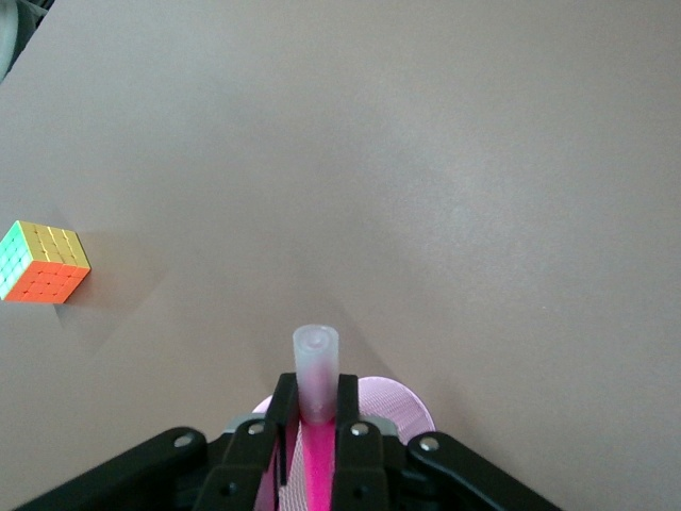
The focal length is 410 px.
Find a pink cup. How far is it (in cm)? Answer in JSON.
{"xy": [396, 407], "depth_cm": 24.3}
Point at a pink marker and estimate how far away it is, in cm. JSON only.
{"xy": [317, 367], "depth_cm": 13.6}
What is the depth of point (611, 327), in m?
0.229
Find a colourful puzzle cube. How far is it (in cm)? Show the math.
Position in the image: (45, 263)
Opposite edges: (43, 301), (46, 226)
Apparent size = √((46 − 43)² + (301 − 226)²) = 75 px
Physical size ≈ 8.0 cm
Distance = focal length × physical size / apparent size = 410 × 8.0 / 75 = 43.7 cm
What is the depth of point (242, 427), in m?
0.120
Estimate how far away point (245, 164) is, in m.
0.369
